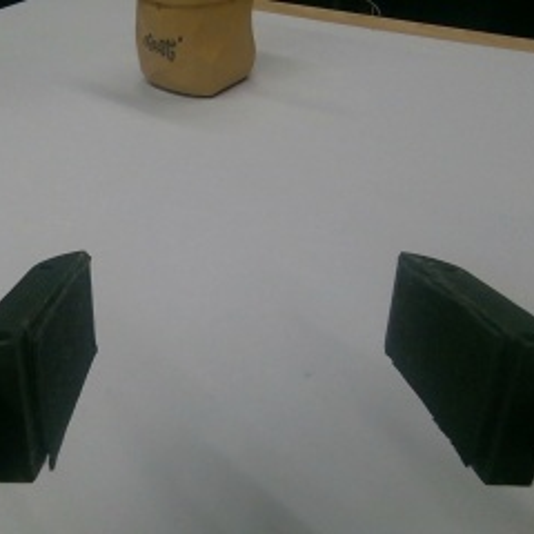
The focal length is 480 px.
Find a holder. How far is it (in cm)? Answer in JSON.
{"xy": [192, 43], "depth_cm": 30.1}
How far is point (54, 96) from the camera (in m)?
0.352
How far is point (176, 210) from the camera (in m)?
0.236
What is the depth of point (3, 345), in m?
0.067
